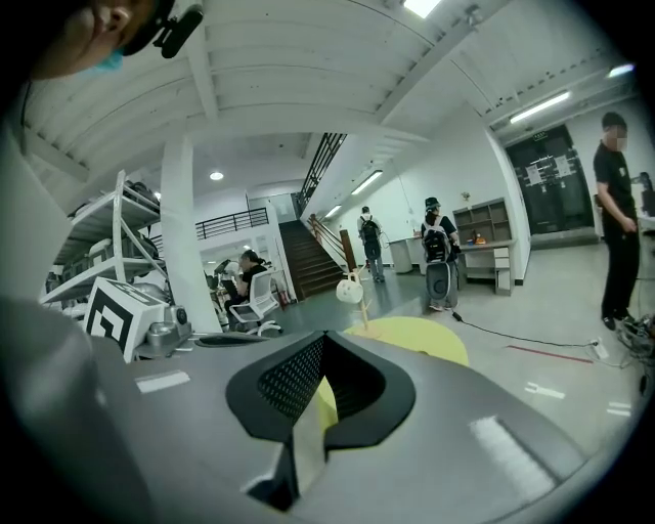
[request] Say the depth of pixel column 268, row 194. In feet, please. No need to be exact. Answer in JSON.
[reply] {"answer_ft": 24}
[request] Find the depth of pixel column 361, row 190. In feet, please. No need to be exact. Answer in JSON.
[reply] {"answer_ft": 14}
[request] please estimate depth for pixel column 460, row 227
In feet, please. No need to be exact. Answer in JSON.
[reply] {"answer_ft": 7}
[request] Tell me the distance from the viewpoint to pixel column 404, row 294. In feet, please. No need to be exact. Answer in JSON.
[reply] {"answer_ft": 7}
